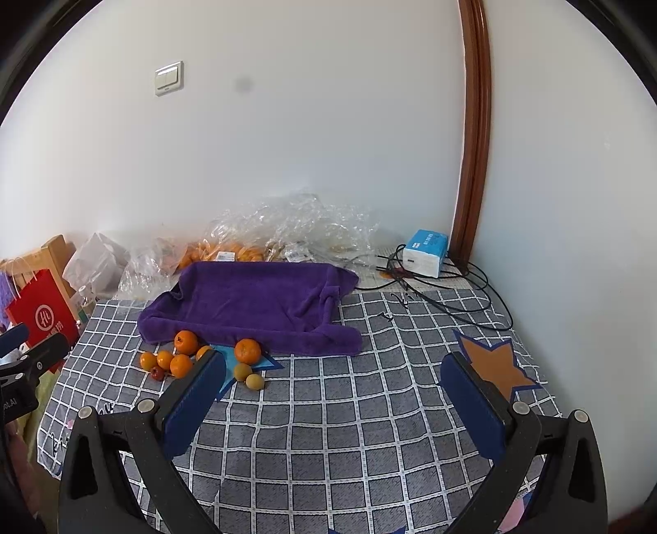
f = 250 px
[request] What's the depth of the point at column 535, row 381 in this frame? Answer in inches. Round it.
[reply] Maybe 12 in.
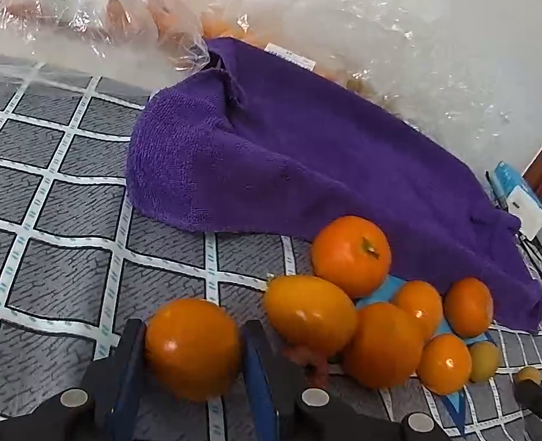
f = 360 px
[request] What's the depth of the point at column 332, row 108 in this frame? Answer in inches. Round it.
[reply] Maybe 14 in.
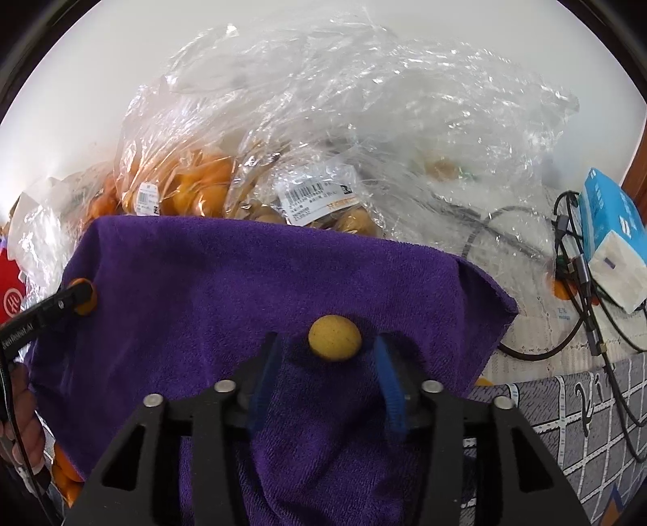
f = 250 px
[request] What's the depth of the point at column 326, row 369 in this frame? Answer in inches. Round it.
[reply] Maybe 5 in.
